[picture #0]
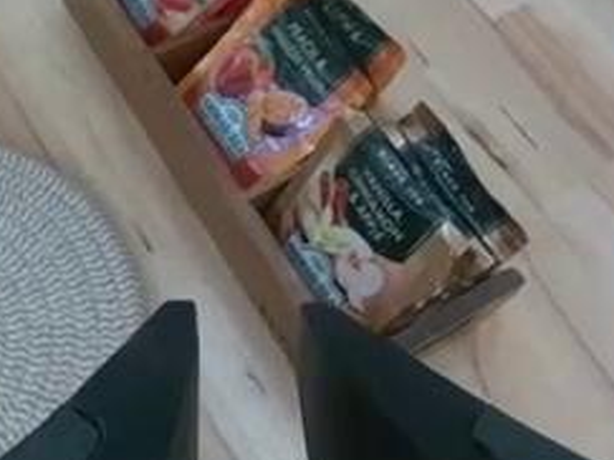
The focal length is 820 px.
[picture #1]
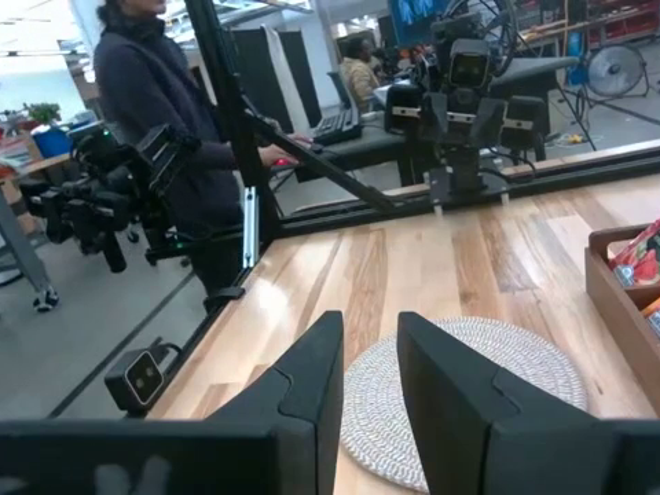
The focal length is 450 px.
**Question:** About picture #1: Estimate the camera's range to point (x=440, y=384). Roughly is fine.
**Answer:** Around 75 millimeters.

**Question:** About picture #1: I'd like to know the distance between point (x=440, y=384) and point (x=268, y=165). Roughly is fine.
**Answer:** It comes to 764 millimeters.

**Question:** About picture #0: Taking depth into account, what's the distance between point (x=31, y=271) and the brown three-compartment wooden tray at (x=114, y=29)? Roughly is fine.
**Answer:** Close to 111 millimeters.

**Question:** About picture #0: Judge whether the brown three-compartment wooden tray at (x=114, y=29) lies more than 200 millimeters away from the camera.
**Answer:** yes

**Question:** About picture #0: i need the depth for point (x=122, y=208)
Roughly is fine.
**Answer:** Somewhere near 358 millimeters.

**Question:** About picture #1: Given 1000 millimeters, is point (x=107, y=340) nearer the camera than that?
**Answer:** no

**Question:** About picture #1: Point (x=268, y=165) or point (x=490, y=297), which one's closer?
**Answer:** Point (x=490, y=297), by the look of it.

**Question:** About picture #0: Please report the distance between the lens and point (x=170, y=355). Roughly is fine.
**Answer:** The camera is 87 millimeters from point (x=170, y=355).

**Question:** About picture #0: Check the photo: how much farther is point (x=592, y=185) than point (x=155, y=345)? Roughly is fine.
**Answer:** It's 313 millimeters farther away.

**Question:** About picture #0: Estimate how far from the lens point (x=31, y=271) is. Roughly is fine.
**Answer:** About 333 millimeters.

